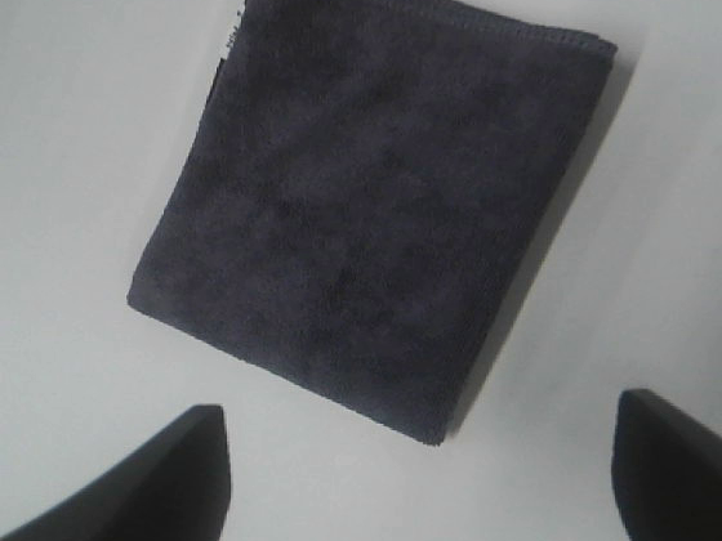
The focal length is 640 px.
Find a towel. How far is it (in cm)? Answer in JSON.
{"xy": [375, 210], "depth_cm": 23.9}
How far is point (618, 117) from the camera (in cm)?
24.1
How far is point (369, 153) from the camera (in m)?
0.24
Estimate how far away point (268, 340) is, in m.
0.25
